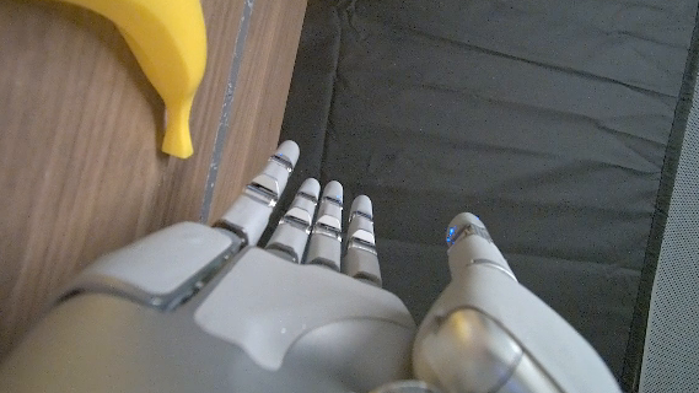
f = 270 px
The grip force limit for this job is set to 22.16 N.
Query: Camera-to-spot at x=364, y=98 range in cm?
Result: 52.9
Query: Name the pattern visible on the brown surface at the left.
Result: Wood grain
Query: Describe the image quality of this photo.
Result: The photo is slightly soft and grainy, with dim, uneven lighting.
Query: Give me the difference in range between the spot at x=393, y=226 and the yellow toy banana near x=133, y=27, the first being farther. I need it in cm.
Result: 43.6
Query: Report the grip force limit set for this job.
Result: The grip force limit is 22.16 N.
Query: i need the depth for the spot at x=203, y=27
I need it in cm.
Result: 13.0
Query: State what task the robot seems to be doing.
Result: Possibly reaching to pick something up
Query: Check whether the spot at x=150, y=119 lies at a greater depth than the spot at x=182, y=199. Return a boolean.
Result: false
